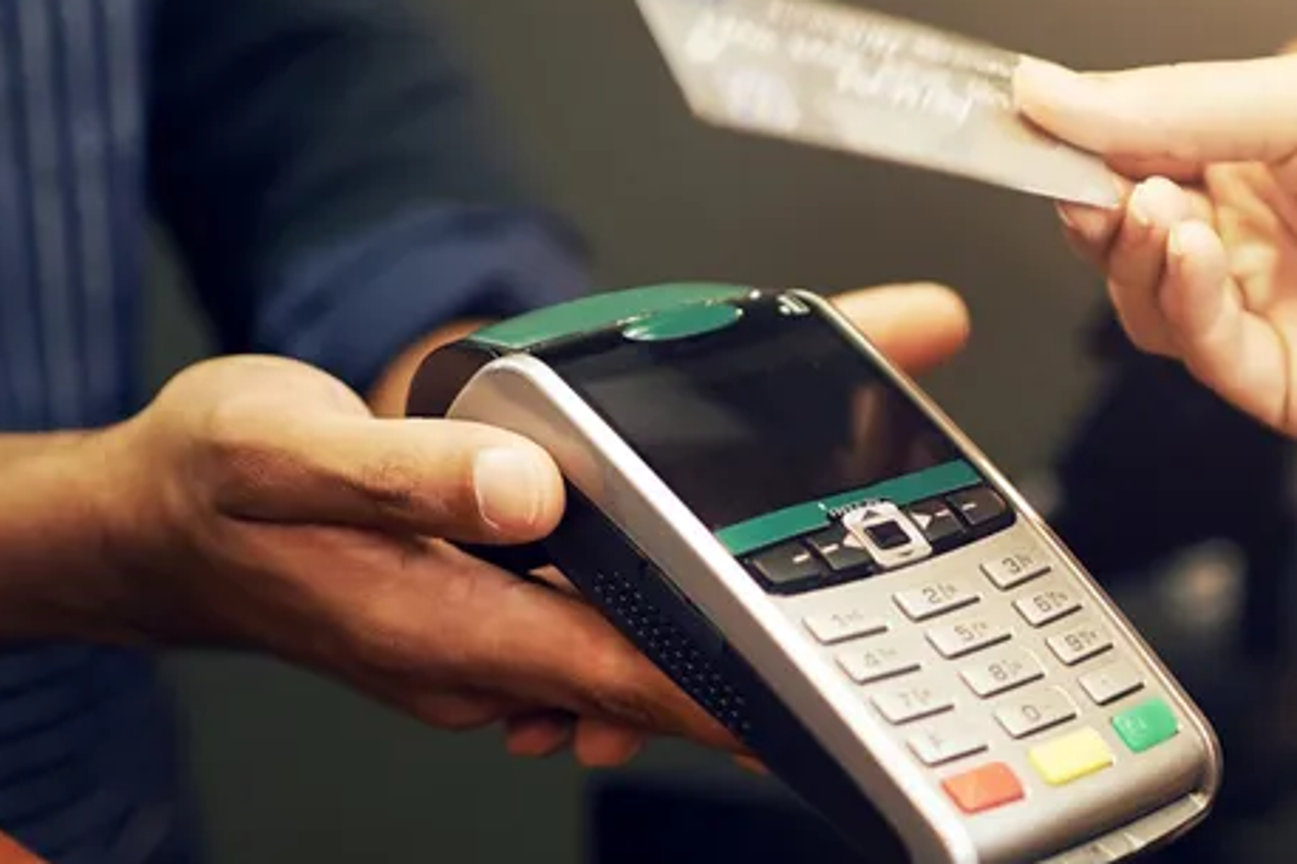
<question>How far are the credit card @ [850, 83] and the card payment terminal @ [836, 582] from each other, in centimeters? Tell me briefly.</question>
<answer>I'd say 9.6 centimeters.</answer>
